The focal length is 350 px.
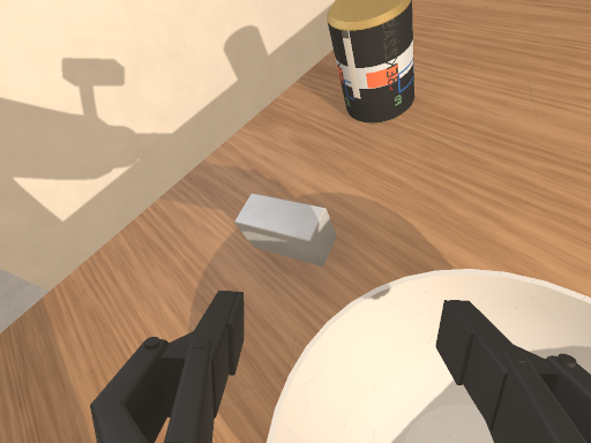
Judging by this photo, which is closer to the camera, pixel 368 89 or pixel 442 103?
pixel 368 89

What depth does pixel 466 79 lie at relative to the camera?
1.211 ft

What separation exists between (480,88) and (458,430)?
31.6cm

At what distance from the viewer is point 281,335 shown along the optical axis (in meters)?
0.272

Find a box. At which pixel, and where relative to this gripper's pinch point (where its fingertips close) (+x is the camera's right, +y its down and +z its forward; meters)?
(287,228), offset (-0.026, -0.036, 0.123)

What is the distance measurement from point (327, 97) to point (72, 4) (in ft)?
1.411

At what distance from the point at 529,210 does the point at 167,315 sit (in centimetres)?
31.4

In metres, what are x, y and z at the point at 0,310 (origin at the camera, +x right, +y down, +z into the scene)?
(-1.273, 0.386, 1.495)

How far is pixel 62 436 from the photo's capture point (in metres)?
0.278

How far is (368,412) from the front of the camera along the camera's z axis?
212 mm

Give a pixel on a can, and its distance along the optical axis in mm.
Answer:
(374,57), 306 mm

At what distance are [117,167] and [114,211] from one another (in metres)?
0.099

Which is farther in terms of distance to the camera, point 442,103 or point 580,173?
point 442,103

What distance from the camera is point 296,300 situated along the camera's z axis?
285mm

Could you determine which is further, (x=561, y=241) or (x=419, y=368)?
(x=561, y=241)

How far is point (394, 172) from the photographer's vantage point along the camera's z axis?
328 mm

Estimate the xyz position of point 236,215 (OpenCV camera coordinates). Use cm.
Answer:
(-6.1, -0.7, 35.8)

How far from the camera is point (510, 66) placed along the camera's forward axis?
1.183ft

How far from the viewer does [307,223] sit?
26.9 cm
